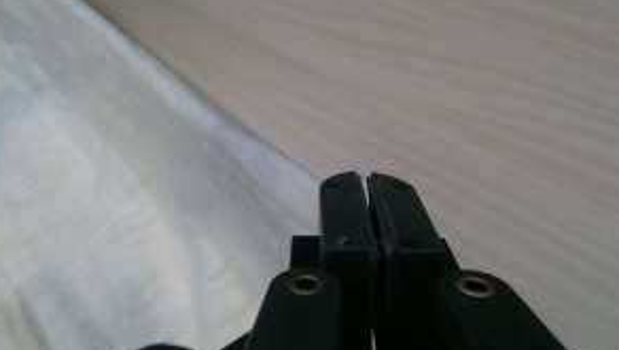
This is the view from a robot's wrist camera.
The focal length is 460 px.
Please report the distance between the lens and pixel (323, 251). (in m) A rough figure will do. Close to 0.08 m.
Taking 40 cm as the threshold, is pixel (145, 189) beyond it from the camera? No
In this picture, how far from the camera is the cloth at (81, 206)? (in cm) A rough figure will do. The cloth at (81, 206) sits about 21 cm away.
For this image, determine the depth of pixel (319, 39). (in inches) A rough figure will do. Maybe 10 in.
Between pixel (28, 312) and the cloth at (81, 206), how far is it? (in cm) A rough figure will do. I get 5 cm.
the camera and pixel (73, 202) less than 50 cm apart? Yes
